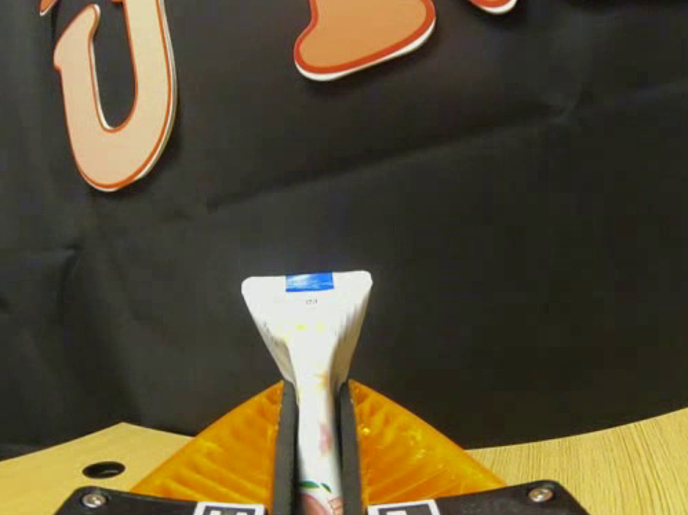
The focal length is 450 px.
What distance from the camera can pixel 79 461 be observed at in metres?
0.396

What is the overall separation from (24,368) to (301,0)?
0.737 m

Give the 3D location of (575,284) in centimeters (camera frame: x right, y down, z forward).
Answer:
(14.9, 2.5, 25.7)

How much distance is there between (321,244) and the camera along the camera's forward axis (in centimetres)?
32.8

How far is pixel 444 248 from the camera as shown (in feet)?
0.946

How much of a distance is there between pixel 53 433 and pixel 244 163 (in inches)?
24.75

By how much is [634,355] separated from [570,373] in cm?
4.9

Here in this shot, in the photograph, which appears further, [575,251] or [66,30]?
[66,30]

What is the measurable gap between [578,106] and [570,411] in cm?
23.7

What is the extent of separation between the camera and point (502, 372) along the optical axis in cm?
29.2

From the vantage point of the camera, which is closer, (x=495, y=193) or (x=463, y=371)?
(x=495, y=193)

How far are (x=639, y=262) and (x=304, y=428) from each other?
0.769 ft

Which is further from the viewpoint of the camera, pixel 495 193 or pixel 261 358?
pixel 261 358

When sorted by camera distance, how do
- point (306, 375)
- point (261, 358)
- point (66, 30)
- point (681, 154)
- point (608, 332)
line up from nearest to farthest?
1. point (306, 375)
2. point (681, 154)
3. point (608, 332)
4. point (261, 358)
5. point (66, 30)

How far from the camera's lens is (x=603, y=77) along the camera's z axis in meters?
0.213

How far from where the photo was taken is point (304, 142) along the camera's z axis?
0.314 metres

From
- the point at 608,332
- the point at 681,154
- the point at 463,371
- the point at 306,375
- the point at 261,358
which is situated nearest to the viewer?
the point at 306,375

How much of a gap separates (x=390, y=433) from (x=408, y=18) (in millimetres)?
276

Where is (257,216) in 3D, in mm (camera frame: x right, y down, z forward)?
(-70, -36, 349)

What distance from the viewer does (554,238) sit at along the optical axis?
25.6 cm

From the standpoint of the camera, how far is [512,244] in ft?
0.881

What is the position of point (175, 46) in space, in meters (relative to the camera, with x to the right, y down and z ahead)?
(-0.160, -0.225, 0.352)

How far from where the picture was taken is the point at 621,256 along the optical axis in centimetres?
23.9
